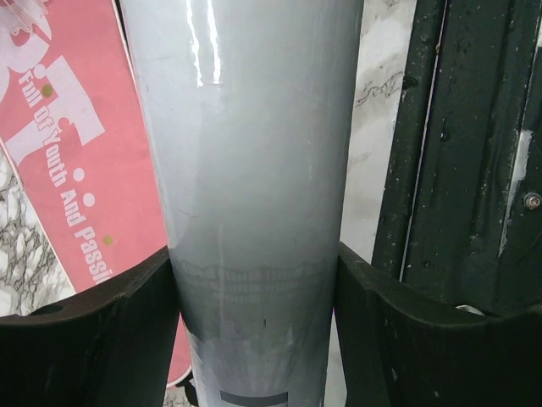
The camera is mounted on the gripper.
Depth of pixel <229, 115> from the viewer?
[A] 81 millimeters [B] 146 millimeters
A
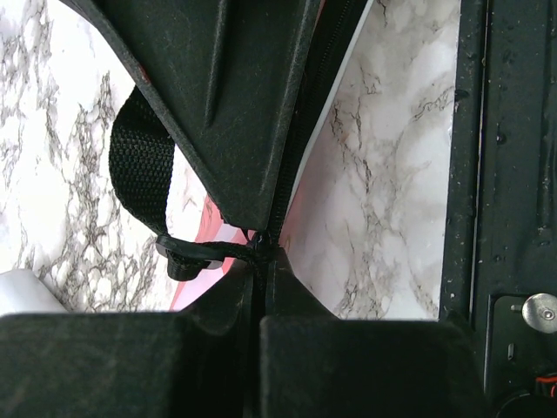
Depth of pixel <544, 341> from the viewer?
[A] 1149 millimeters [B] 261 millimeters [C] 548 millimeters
B
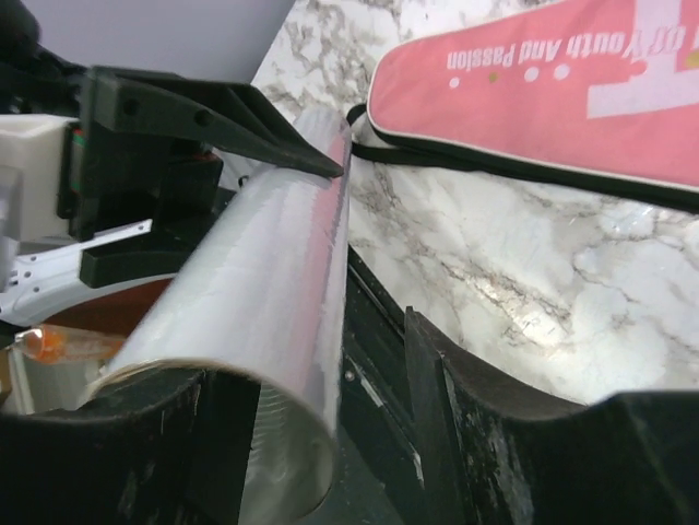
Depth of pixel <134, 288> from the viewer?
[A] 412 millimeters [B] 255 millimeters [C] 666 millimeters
C
